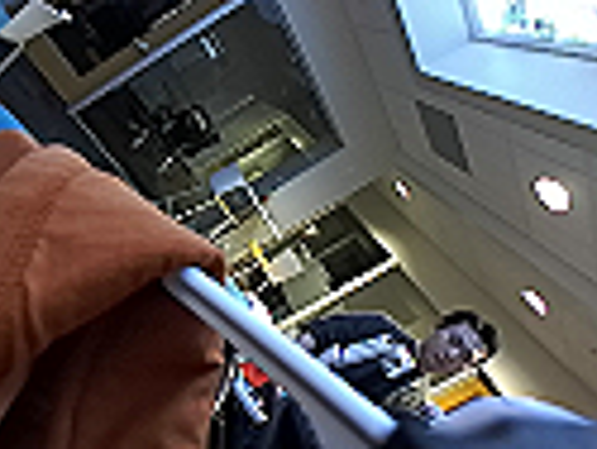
For my depth test, please say which of pixel (556, 222) and the person located at (437, 351) is the farther object. Use a full sentence.
Answer: Measured from the camera, the farther of pixel (556, 222) and the person located at (437, 351) is pixel (556, 222).
I'd like the distance from the camera to pixel (489, 45). Tell me briefly.
Answer: Pixel (489, 45) is at a depth of 11.3 ft.
How far is pixel (446, 64) from where the picture was taken? Use a full sentence.
Answer: The estimated depth of pixel (446, 64) from the camera is 11.5 ft.
In this picture, how far from the camera is pixel (312, 203)? Use a full sentence.
Answer: In this image, the depth of pixel (312, 203) is roughly 14.2 ft.
pixel (575, 389) further than 20 ft from cam
Answer: No
